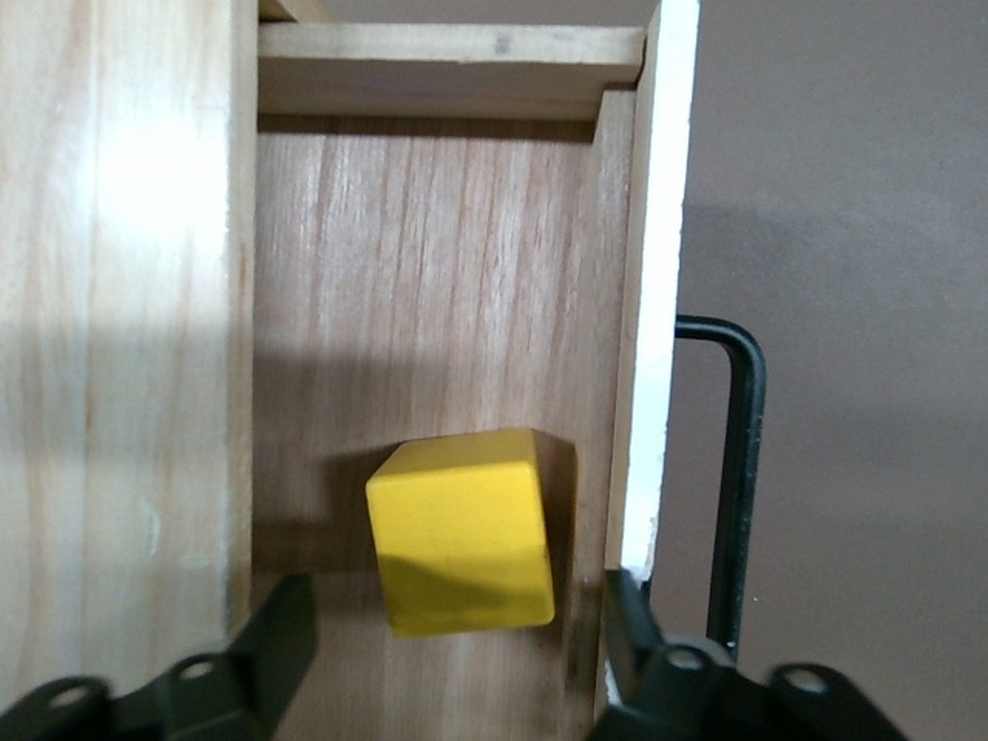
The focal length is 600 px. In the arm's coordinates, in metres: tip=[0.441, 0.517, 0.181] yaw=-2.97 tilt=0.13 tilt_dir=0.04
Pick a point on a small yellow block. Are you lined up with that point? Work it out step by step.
Small yellow block: pixel (454, 502)
Where the gripper would land: (461, 583)
Error right in the picture ≈ -0.001 m
Error up in the picture ≈ 0.024 m
Picture right, in the arm's axes = (cos(yaw), sin(yaw)) = (cos(-2.97), sin(-2.97)) = (-0.985, -0.171)
Picture up, in the arm's axes = (-sin(yaw), cos(yaw)) = (0.171, -0.985)
Move = error right × picture right + error up × picture up = -0.001 × (-0.985, -0.171) + 0.024 × (0.171, -0.985) = (0.005, -0.023) m
Goal = tip + move = (0.441, 0.517) + (0.005, -0.023) = (0.446, 0.494) m
Distance to move = √(0.005² + (-0.023)²) = 0.024 m
Lined up (within 0.02 m)? 0.024 ≥ 0.02, so no
